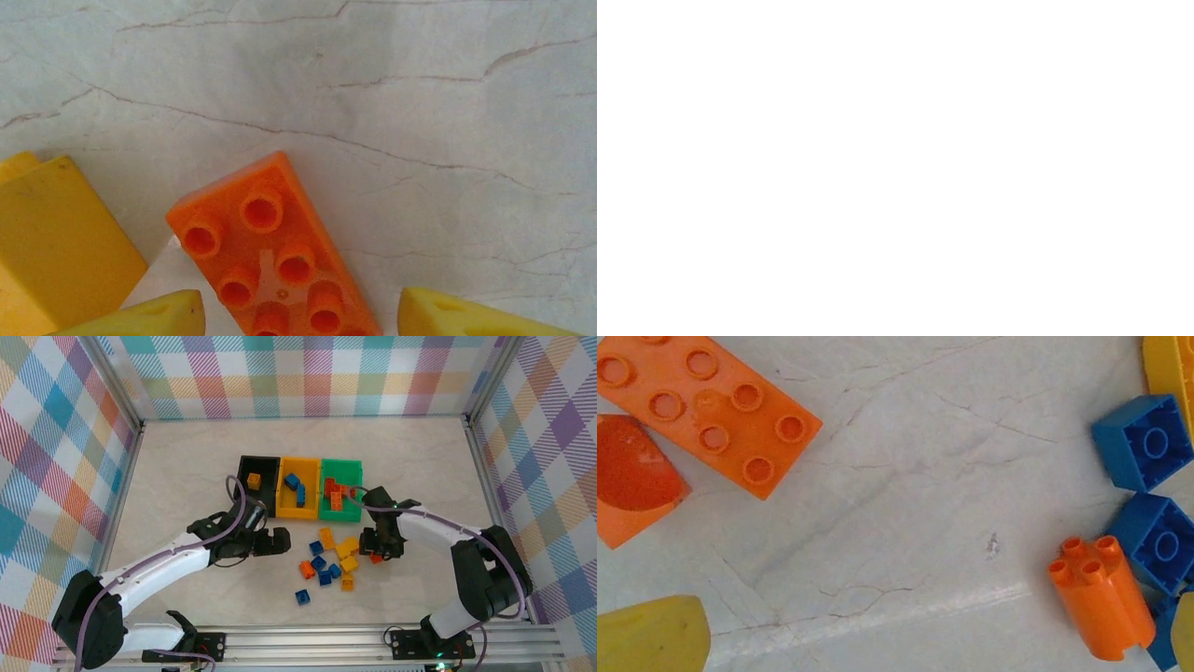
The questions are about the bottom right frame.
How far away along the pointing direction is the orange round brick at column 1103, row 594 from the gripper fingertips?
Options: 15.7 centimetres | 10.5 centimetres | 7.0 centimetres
7.0 centimetres
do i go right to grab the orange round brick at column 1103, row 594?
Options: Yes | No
Yes
